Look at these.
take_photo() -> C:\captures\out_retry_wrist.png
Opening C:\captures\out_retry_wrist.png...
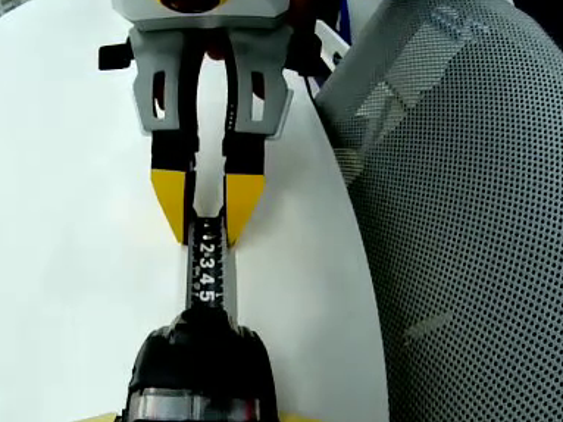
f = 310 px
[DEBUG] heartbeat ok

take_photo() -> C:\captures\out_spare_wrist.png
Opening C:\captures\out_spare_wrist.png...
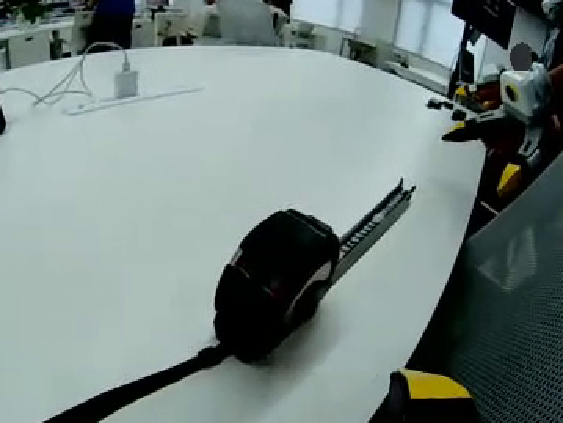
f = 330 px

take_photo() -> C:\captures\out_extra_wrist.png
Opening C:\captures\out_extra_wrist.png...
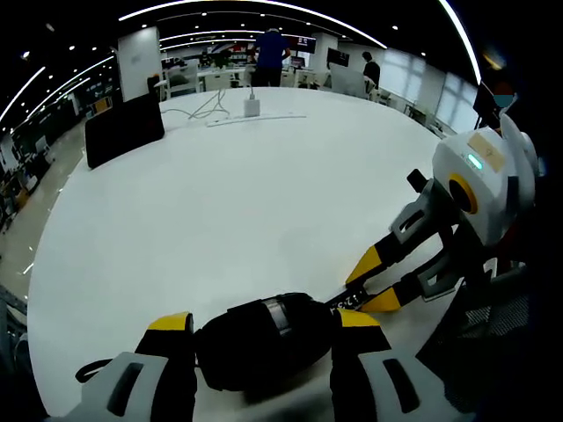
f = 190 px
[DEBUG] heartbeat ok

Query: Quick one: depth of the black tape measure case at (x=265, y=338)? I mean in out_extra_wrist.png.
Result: 72 mm
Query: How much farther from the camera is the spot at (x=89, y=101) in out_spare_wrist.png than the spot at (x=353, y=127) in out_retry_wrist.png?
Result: 227 mm
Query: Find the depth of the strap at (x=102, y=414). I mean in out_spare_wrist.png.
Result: 143 mm
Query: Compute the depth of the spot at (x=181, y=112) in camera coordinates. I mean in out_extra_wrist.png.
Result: 529 mm
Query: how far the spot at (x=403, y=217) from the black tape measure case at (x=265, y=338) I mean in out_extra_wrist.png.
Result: 153 mm
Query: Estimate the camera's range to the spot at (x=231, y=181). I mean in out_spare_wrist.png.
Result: 379 mm
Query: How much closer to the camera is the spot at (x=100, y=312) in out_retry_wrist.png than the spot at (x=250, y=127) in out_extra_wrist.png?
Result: 270 mm
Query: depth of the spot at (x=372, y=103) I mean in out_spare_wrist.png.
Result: 906 mm
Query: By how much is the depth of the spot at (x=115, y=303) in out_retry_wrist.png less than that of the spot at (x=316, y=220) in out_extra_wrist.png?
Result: 78 mm
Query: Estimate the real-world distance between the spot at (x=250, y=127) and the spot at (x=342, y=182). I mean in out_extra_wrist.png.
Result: 270 mm
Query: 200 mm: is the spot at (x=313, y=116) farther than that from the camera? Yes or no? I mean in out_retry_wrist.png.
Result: yes
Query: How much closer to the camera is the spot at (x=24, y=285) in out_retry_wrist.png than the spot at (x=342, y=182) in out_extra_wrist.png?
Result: 147 mm
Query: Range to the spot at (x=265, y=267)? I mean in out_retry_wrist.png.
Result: 187 mm
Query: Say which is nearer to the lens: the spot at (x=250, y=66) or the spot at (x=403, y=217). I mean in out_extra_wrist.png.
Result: the spot at (x=403, y=217)
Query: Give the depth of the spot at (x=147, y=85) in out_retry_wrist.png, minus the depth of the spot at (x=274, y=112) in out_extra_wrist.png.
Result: -360 mm
